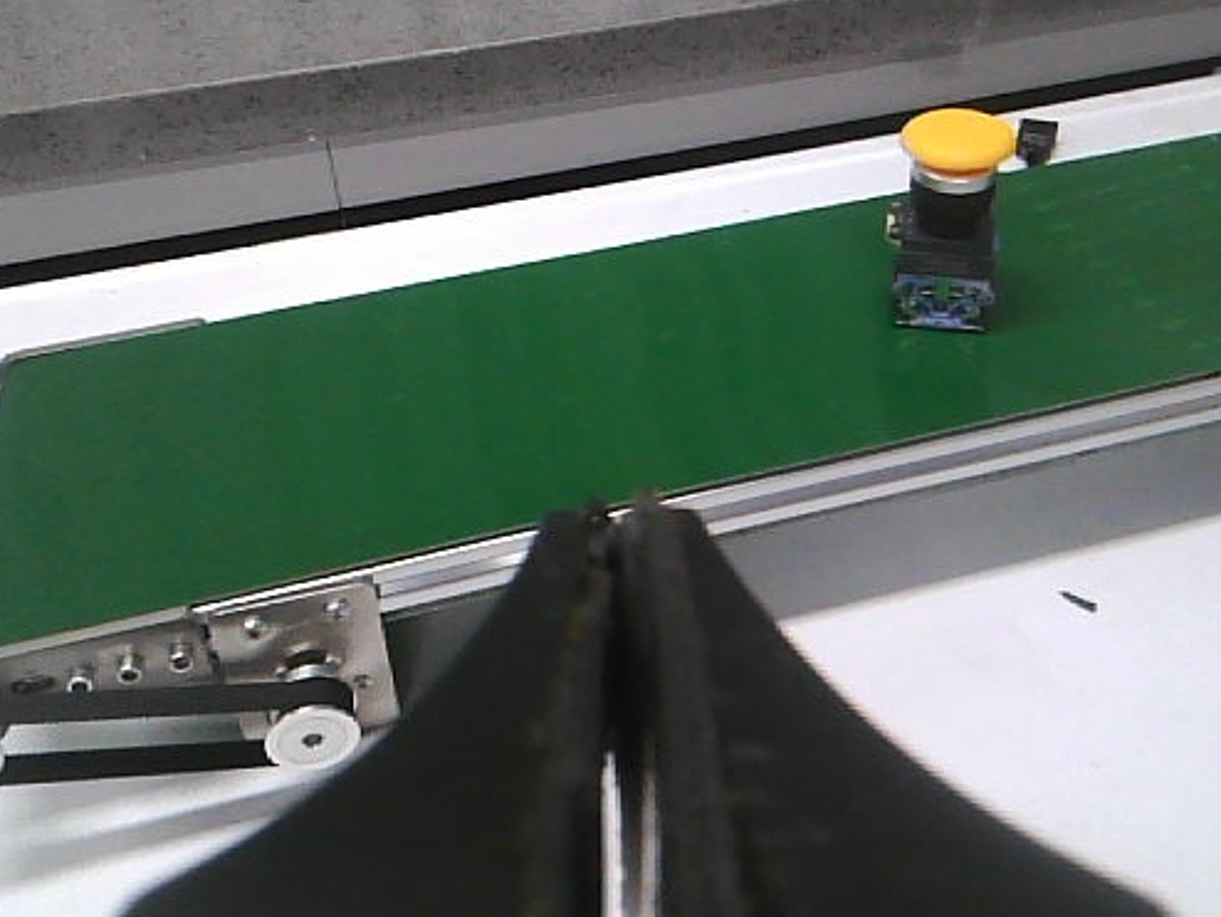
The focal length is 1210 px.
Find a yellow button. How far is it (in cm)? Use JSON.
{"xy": [952, 142], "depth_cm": 42.1}
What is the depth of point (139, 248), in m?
0.655
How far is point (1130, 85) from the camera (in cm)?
75.7
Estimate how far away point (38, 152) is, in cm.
60.1
